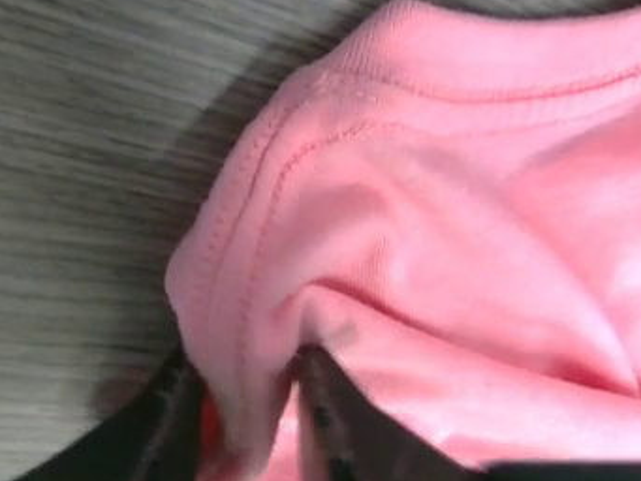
How far does the point at column 435, row 275 sit from the point at column 117, row 158, in millimetres? Roughly is fine. 67 mm
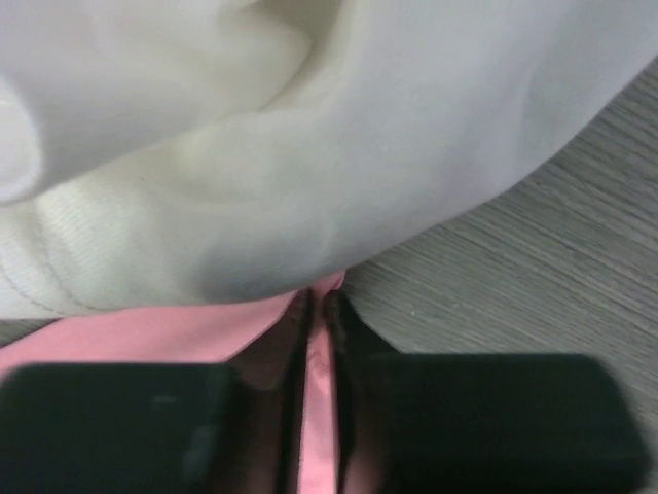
How far does the point at column 523, row 464 sit from the point at column 490, row 324, in millimetres? Roughly is fine. 137 mm
